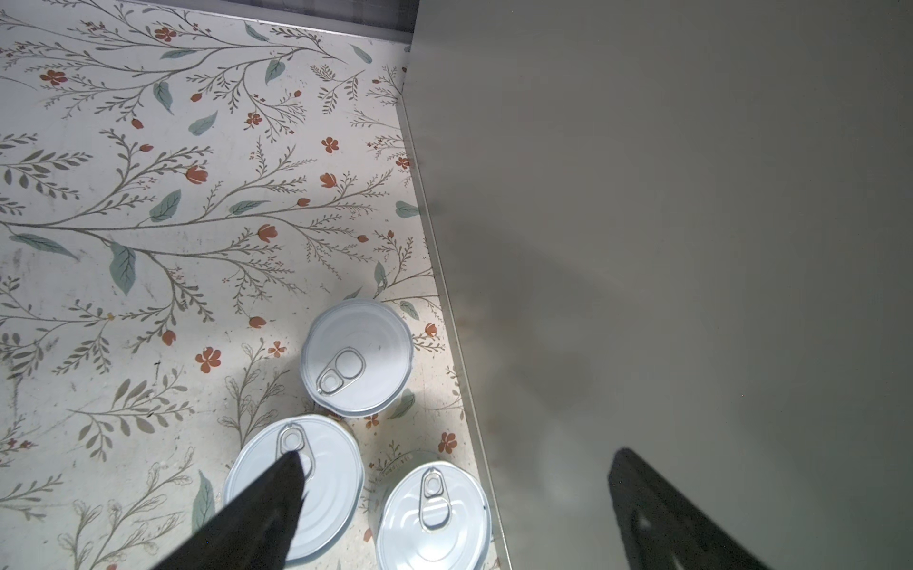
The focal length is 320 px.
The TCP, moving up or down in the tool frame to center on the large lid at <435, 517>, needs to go 12.9 centimetres down.
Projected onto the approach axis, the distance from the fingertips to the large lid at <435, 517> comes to 6.0 centimetres.
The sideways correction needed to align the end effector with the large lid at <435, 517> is 1.2 centimetres to the left.
